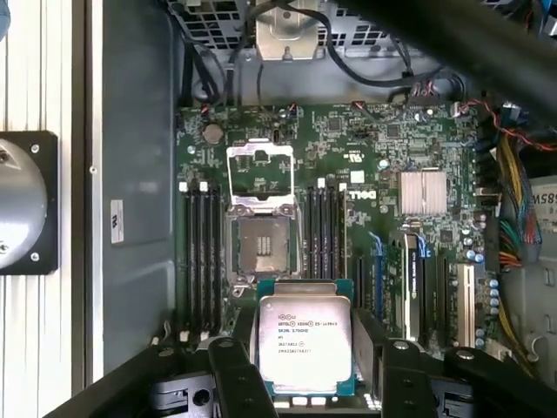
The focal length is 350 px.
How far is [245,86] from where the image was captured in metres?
0.37

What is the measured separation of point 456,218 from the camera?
1.118 feet

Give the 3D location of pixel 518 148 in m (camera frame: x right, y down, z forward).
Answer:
(0.199, -0.054, 0.283)

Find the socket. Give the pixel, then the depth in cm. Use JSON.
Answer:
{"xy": [259, 247], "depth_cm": 34.5}

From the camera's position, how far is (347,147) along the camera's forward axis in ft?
1.13

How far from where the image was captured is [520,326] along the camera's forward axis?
1.032ft

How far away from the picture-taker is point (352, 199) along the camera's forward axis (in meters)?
0.34

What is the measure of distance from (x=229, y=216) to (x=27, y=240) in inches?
8.66

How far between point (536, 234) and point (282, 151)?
0.713ft

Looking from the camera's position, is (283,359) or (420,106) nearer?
(283,359)

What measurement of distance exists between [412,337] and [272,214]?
164 millimetres

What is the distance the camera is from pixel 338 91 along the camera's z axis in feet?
1.19

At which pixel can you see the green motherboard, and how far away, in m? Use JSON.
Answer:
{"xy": [392, 156], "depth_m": 0.344}

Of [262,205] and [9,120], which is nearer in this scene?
[262,205]

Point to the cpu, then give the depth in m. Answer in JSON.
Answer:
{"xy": [305, 344], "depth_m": 0.152}

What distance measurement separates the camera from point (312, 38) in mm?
267

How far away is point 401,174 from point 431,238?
71mm

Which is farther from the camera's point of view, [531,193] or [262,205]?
[262,205]

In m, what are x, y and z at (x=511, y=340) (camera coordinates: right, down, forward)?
(0.220, 0.120, 0.322)

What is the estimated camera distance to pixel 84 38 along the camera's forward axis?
20.6cm
